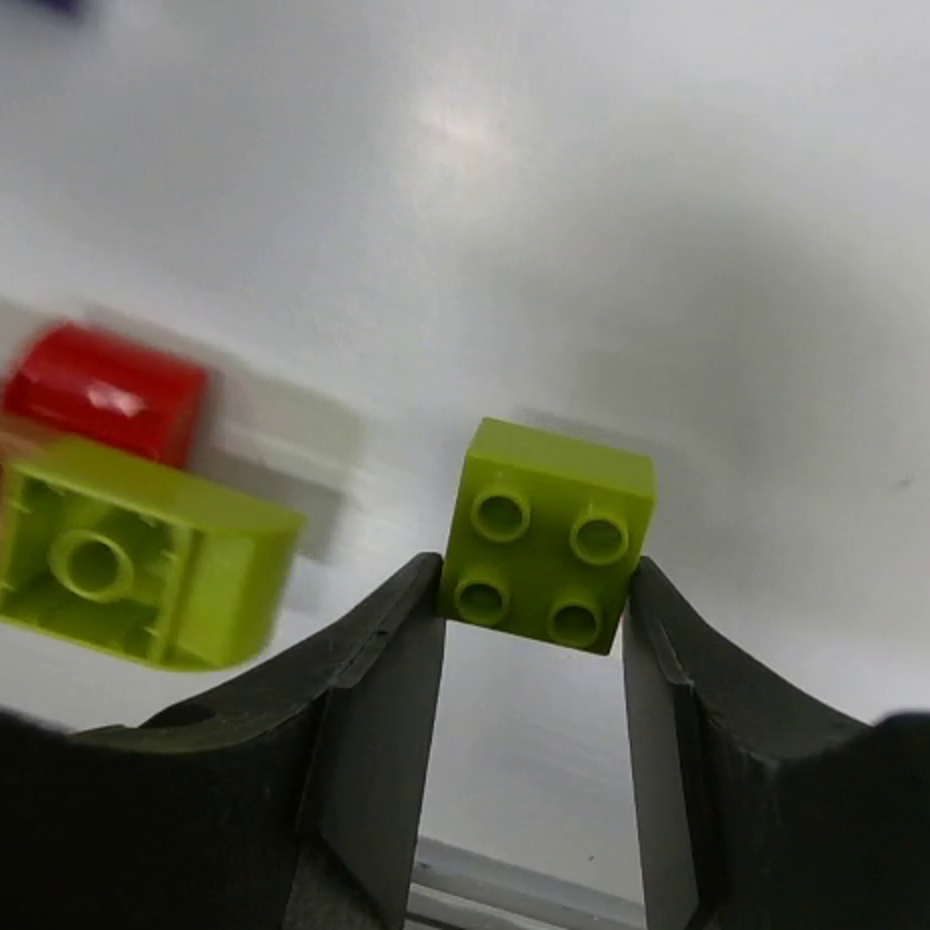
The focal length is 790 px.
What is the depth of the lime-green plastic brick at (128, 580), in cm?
14.4
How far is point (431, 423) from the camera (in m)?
0.176
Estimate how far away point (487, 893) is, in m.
0.215
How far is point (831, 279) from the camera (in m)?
0.169
